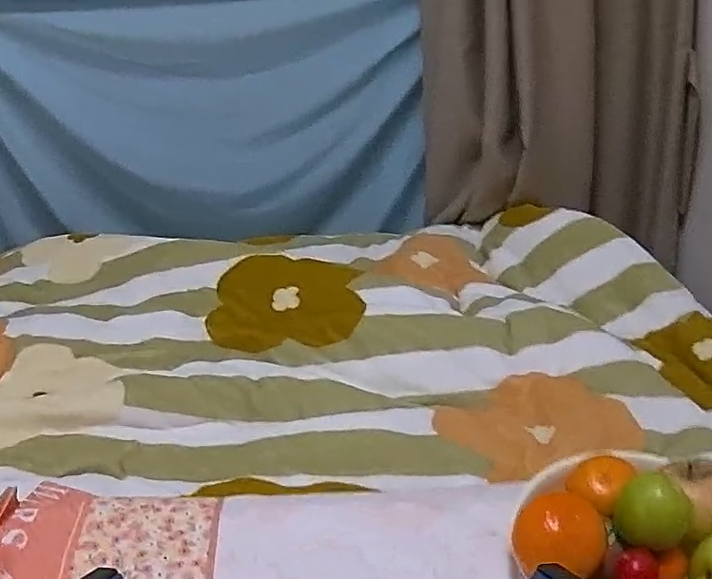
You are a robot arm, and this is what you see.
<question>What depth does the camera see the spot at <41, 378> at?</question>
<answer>roughly 39.3 in</answer>
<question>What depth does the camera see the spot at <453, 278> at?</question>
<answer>roughly 51.4 in</answer>
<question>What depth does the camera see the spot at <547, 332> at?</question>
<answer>roughly 41.9 in</answer>
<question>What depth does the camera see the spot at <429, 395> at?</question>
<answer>roughly 38.4 in</answer>
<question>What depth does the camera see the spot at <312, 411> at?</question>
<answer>roughly 36.9 in</answer>
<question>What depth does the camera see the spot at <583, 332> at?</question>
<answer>roughly 41.7 in</answer>
